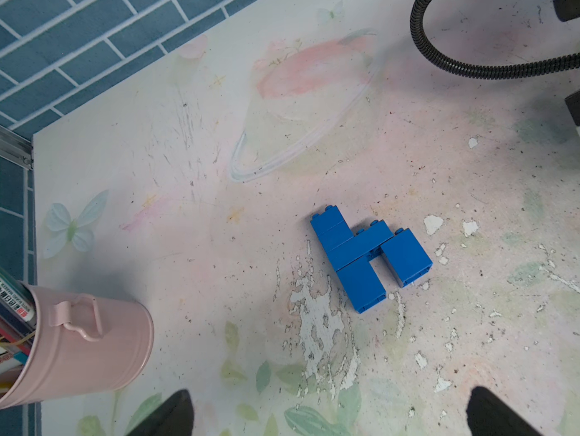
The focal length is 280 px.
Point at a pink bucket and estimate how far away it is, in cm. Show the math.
Location: (93, 341)
Opposite edges: (35, 286), (55, 398)
Apparent size = sqrt((55 - 35)^2 + (398 - 286)^2) = 114 px
Physical size ≈ 9.3 cm
Depth = focal length * physical size / apparent size = 280 * 9.3 / 114 = 22.8 cm
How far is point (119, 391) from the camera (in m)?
0.307
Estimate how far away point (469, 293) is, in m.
0.263
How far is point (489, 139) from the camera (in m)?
0.304
